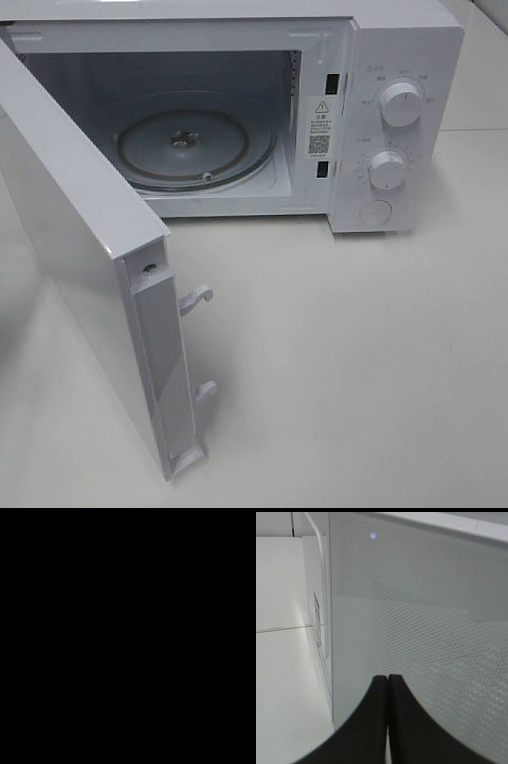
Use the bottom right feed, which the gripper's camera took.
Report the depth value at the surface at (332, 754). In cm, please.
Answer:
Somewhere near 6.3 centimeters.
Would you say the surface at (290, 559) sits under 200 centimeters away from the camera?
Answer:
yep
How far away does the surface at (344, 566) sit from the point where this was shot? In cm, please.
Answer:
About 18.4 centimeters.
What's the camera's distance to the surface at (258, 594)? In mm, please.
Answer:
Depth: 574 millimeters.
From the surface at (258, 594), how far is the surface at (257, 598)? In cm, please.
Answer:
The distance is about 1.7 centimeters.
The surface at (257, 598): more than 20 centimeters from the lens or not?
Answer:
yep
